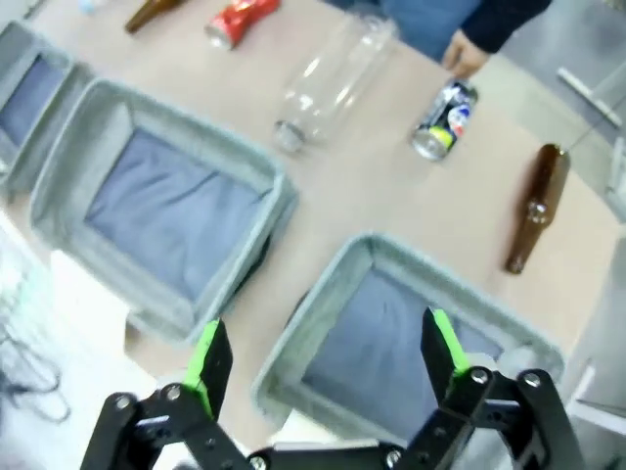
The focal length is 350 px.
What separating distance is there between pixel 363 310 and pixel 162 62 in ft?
1.52

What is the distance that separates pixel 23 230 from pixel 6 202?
0.215ft

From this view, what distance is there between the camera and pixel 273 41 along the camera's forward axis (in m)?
0.47

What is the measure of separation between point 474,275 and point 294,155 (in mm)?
276

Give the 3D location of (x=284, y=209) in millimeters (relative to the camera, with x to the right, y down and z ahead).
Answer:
(-31, -37, 387)

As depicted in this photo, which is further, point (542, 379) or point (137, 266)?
point (137, 266)

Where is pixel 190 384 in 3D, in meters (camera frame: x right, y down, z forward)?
(-0.037, 0.043, 0.099)

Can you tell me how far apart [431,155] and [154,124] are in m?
0.37

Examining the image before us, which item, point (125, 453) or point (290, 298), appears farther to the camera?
point (290, 298)

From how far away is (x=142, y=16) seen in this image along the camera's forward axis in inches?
17.67

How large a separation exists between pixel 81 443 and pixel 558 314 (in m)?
0.86

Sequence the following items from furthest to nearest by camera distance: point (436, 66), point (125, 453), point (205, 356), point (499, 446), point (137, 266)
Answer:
point (436, 66), point (137, 266), point (499, 446), point (205, 356), point (125, 453)

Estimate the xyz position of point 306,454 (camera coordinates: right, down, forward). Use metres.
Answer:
(-0.002, 0.051, 0.076)

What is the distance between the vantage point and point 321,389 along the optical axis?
40.1cm

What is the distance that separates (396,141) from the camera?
0.45m

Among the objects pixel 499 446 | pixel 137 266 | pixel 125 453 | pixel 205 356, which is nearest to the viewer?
pixel 125 453

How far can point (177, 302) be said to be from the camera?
1.352 feet

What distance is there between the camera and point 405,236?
43.0cm

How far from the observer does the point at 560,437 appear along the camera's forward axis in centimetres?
6.5

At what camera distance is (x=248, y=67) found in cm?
46.4

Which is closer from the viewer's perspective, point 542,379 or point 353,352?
point 542,379

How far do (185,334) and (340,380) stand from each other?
0.19 metres

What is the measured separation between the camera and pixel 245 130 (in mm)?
450
